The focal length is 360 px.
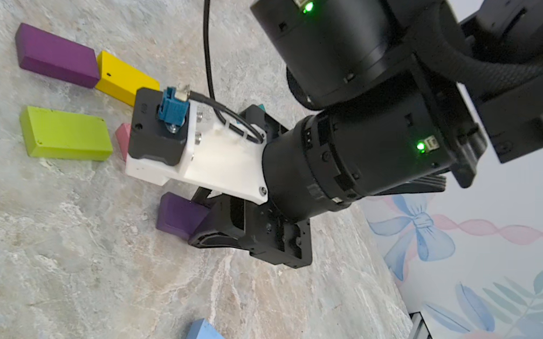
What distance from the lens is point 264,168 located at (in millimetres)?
246

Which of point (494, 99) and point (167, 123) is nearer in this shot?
point (494, 99)

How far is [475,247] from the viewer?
0.667 metres

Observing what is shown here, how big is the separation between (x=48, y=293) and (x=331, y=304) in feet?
1.169

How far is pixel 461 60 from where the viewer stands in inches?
6.79

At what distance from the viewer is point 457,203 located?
0.677 metres

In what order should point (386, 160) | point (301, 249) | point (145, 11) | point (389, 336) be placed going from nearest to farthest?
1. point (386, 160)
2. point (301, 249)
3. point (145, 11)
4. point (389, 336)

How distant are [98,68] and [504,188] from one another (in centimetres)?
62.8

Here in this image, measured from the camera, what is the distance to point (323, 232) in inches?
21.11

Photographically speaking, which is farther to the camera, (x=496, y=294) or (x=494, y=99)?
(x=496, y=294)

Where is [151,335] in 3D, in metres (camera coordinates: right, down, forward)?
(-0.089, 0.115, 0.245)

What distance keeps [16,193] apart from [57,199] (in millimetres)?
26

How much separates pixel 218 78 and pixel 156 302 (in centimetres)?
29.9

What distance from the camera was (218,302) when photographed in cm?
31.4

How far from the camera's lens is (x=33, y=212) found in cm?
21.6

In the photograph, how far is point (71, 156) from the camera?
25.2cm

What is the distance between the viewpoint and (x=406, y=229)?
71.6 cm

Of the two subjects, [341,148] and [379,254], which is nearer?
[341,148]

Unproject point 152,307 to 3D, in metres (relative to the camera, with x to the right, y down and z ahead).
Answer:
(-0.091, 0.099, 0.256)

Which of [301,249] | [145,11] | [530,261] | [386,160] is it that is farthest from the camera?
[530,261]

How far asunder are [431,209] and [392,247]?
0.095 m

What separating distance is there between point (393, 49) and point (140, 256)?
21.2cm

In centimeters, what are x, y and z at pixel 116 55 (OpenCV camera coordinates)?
(-15.1, -10.1, 34.5)
